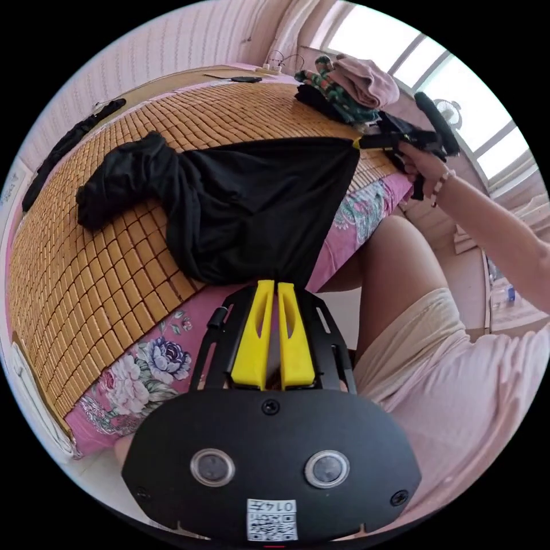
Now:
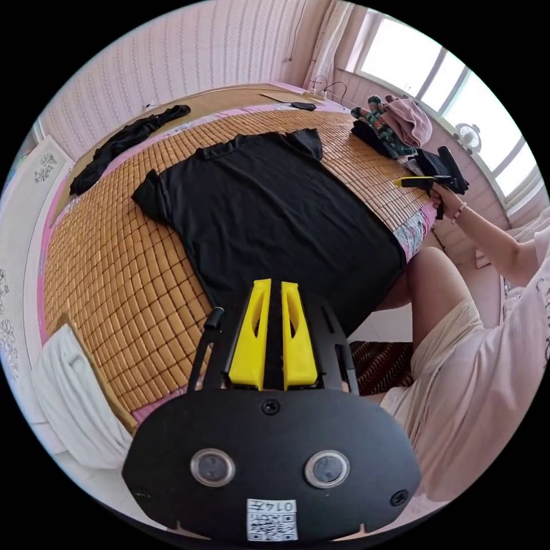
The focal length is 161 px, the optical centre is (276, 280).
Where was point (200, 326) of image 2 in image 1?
[75, 348]
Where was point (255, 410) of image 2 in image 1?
on the gripper
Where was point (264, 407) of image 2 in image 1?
on the gripper
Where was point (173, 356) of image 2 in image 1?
[67, 374]
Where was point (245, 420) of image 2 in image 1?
on the gripper
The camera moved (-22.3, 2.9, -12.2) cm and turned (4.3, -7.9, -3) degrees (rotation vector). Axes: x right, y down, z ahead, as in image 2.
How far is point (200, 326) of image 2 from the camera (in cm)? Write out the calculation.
Same point in image 1: (75, 348)
Lens distortion: too large to triangulate
Estimated depth ≈ 29.7 cm
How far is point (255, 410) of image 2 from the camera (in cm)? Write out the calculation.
Same point in image 1: it moves with the camera, so can't triangulate
Estimated depth ≈ 4.4 cm
